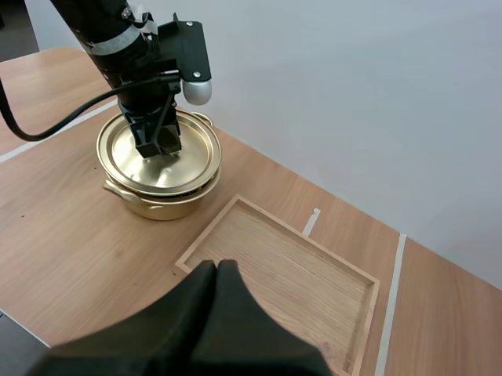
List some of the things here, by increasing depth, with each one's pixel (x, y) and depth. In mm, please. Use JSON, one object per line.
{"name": "gold pot", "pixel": [153, 207], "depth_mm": 398}
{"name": "wooden tray", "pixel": [314, 293], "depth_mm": 431}

